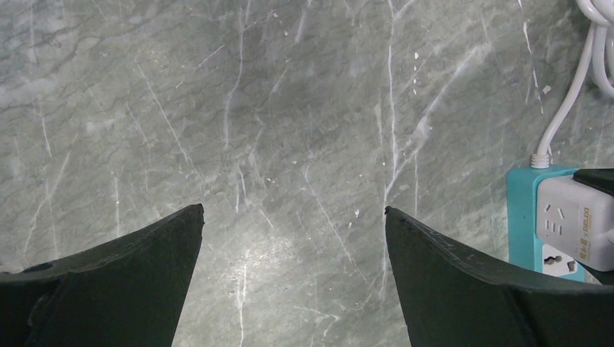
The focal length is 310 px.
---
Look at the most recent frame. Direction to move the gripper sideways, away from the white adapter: left.
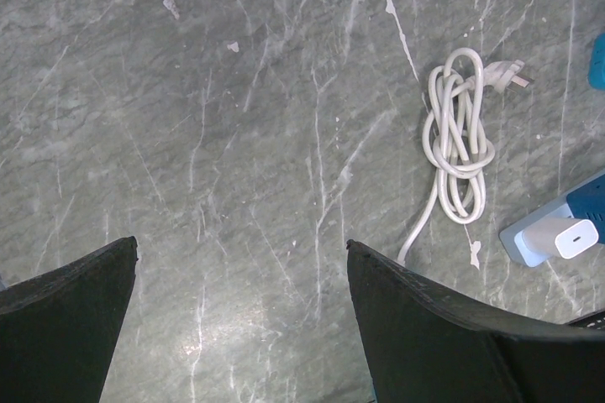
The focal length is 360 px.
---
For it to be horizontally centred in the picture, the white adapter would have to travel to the left.
